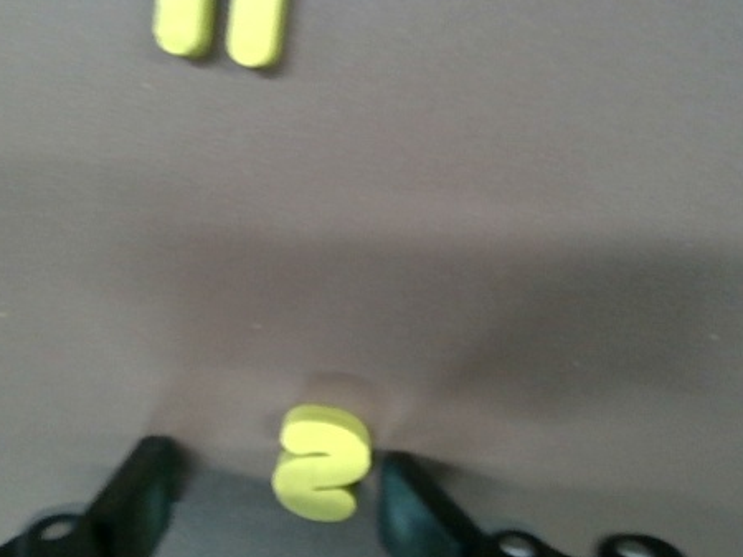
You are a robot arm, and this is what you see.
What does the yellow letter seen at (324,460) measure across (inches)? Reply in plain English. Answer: The estimated width of the yellow letter seen at (324,460) is 0.8 in.
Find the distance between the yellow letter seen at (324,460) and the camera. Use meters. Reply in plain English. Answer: From the viewpoint of this photo, the yellow letter seen at (324,460) is 0.138 m away.
